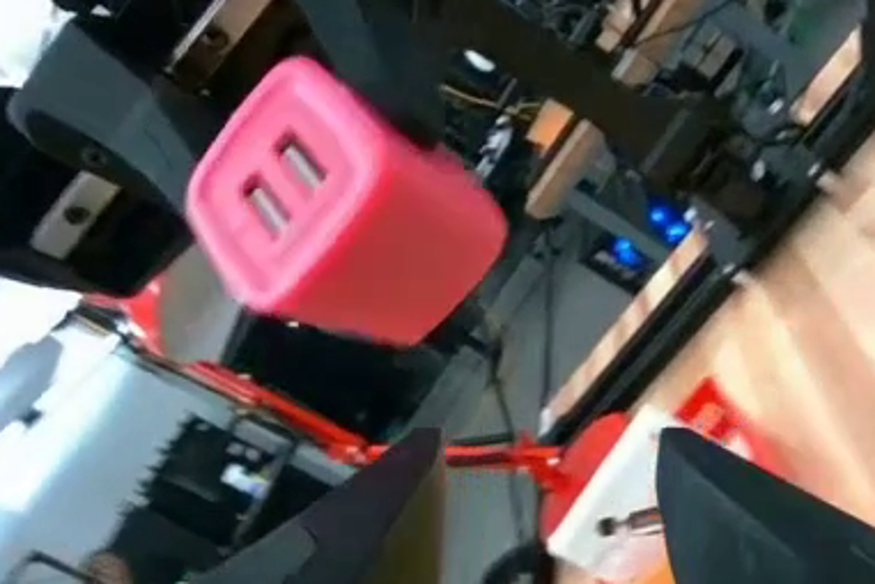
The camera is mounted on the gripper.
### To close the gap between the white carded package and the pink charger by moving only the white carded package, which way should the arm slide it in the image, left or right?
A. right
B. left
B

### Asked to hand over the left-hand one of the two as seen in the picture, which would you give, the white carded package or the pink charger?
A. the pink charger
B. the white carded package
A

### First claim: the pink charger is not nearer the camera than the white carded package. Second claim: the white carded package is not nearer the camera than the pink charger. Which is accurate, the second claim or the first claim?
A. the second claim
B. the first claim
A

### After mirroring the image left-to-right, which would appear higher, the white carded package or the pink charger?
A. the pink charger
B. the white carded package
A

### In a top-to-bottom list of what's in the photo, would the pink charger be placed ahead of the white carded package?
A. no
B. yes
B

